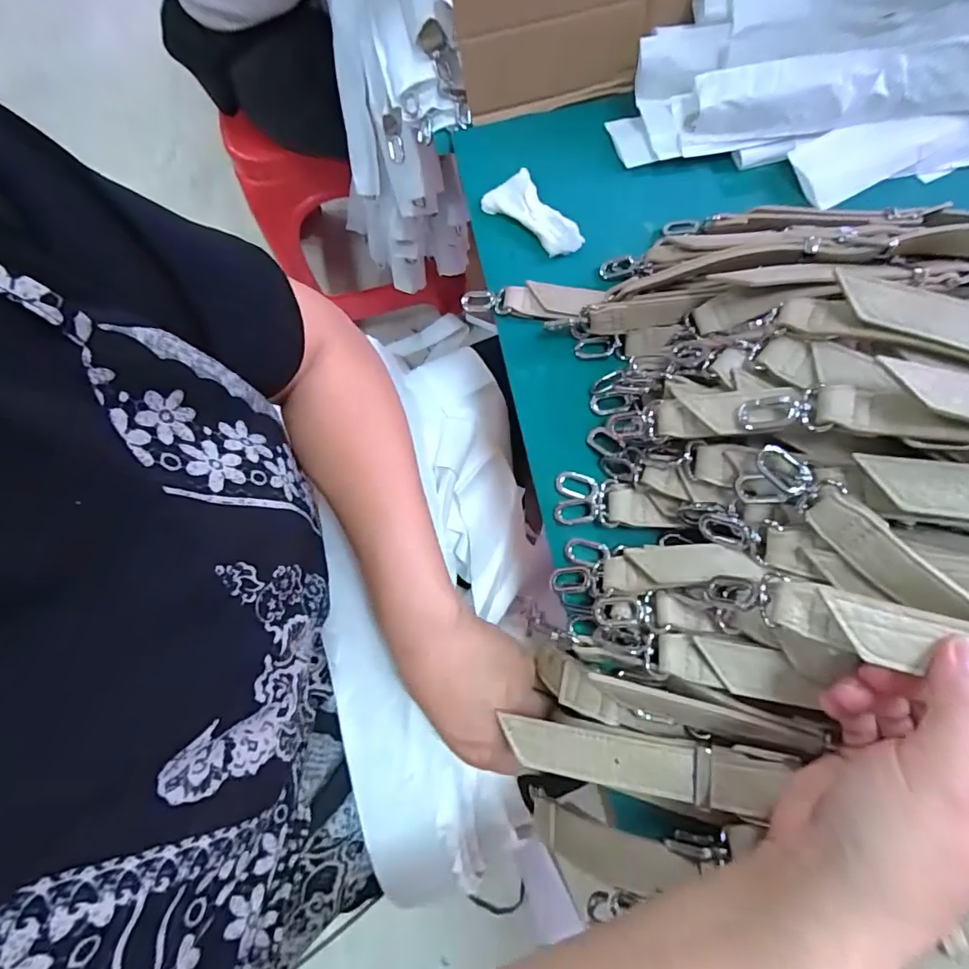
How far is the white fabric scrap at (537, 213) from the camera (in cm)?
43.3
